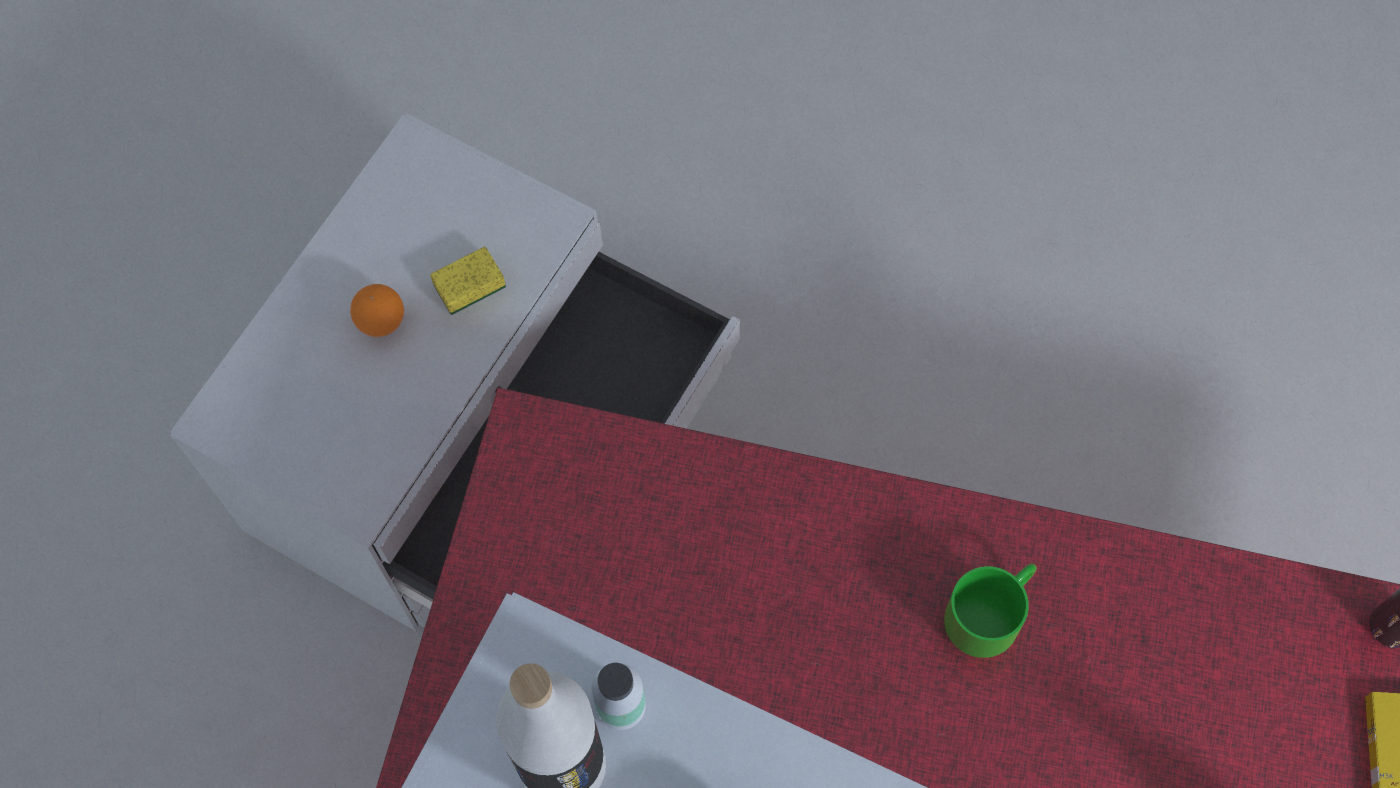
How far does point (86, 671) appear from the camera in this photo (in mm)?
2772

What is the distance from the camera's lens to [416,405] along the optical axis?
2490mm

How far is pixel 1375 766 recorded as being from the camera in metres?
2.079

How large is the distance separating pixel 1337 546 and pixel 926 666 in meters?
0.984

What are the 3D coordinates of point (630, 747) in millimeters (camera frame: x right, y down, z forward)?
(-62, 313, 1639)

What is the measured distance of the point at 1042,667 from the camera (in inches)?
84.44

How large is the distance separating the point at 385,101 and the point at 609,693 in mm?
1814

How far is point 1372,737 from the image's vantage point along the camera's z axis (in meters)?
2.094

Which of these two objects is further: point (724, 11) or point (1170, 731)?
point (724, 11)

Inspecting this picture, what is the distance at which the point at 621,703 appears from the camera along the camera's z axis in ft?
5.172

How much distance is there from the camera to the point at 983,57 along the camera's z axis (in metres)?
3.167

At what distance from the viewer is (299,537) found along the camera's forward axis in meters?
2.627

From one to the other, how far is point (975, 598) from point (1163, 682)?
0.768ft

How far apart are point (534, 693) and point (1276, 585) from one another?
45.28 inches

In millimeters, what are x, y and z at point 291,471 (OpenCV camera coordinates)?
(-543, 103, 2456)

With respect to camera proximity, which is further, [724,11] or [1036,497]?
[724,11]

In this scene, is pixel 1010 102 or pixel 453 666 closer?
pixel 453 666

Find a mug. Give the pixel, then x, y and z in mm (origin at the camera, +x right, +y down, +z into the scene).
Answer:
[987, 610], at (337, 254, 2168)
